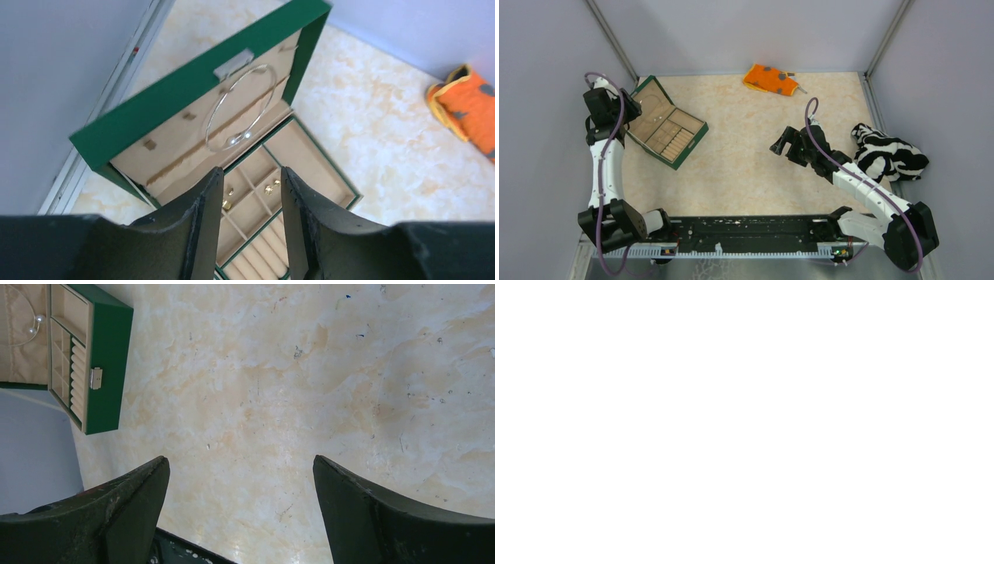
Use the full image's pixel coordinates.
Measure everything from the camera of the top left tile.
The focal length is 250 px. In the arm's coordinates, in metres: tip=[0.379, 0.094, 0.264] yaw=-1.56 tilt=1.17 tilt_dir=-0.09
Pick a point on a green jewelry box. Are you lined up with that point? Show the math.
Green jewelry box: at (192, 81)
Where the gripper would land if lowered vertically: (212, 198)
Offset right in the picture ≈ -0.038 m
Offset up in the picture ≈ 0.065 m
Picture right, in the arm's axes = (cos(yaw), sin(yaw)) = (cos(-1.56), sin(-1.56)) = (0.011, -1.000)
Picture up, in the arm's axes = (-sin(yaw), cos(yaw)) = (1.000, 0.011)
Move = offset right · picture right + offset up · picture up = -0.038 · (0.011, -1.000) + 0.065 · (1.000, 0.011) = (0.065, 0.039) m
Goal = tip + move = (0.379, 0.094) + (0.065, 0.039) = (0.444, 0.133) m
Distance to move = √(0.065² + 0.039²) = 0.076 m
Lined up (within 0.02 m)? 0.076 ≥ 0.02, so no
